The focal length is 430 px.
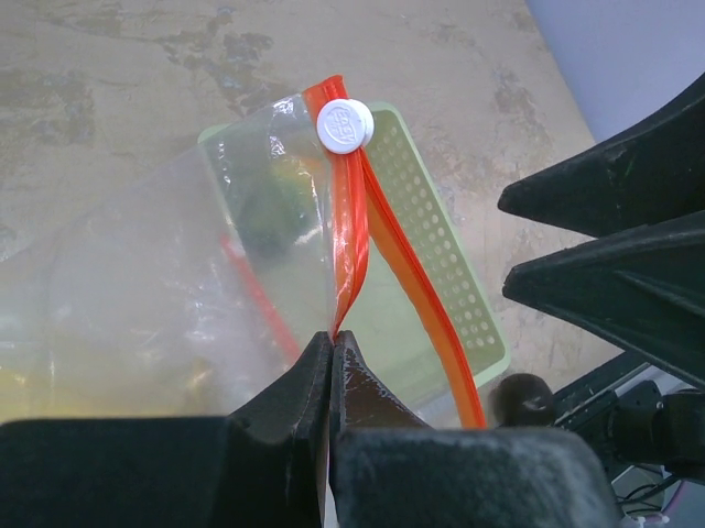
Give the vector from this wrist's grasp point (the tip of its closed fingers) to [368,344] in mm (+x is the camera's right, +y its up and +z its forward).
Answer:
(19, -55, 296)

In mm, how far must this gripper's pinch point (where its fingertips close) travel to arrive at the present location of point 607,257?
92

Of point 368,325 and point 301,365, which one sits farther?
point 368,325

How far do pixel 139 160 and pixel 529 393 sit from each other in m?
0.47

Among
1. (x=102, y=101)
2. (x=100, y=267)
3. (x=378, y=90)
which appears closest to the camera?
(x=100, y=267)

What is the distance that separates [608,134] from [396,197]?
0.49 metres

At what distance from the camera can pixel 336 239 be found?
0.421 ft

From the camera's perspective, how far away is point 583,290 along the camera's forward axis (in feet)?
0.47

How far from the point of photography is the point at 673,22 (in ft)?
2.02

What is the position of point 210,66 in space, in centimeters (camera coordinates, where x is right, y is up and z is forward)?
(-16.3, 22.3, 47.1)

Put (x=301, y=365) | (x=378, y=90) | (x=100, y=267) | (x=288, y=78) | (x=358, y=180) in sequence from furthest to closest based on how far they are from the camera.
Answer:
(x=378, y=90), (x=288, y=78), (x=100, y=267), (x=358, y=180), (x=301, y=365)

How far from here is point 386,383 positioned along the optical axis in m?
0.44

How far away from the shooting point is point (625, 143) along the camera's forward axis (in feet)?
0.59

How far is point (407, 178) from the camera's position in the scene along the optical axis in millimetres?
453

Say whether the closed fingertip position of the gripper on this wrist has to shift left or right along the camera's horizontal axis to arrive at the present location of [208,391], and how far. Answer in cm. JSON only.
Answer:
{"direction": "left", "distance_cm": 12.4}

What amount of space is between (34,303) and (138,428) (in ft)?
1.30

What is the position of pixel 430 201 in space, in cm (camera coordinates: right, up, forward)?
(7.3, 6.7, 43.5)

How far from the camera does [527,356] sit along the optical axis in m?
0.52

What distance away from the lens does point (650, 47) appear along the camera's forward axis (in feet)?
2.13

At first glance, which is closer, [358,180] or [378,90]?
[358,180]

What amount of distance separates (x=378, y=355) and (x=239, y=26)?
0.41 meters

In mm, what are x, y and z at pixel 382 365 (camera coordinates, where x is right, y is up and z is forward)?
(26, -102, 444)

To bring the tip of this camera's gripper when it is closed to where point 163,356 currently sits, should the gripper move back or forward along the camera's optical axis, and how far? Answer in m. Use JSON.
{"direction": "forward", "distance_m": 0.229}

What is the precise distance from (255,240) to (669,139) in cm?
35.8

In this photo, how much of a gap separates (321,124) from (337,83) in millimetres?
15

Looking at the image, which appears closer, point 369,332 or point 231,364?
point 231,364

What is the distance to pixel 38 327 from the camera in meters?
0.34
